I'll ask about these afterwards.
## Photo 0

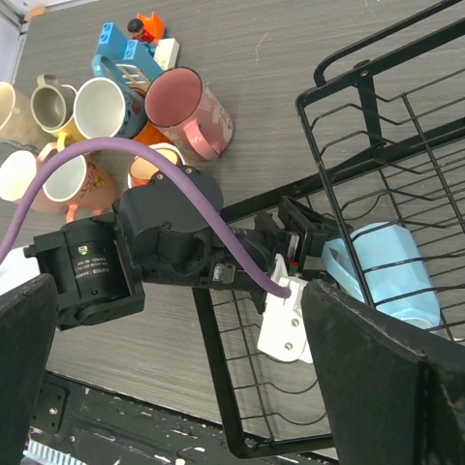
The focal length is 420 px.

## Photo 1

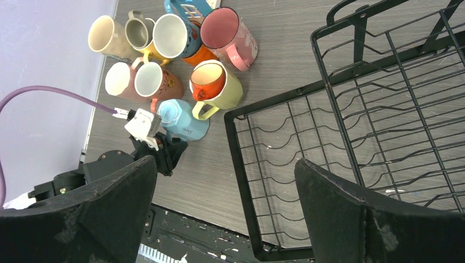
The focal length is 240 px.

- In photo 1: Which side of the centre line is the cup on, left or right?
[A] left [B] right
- [A]
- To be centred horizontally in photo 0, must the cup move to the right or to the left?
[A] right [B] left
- [A]
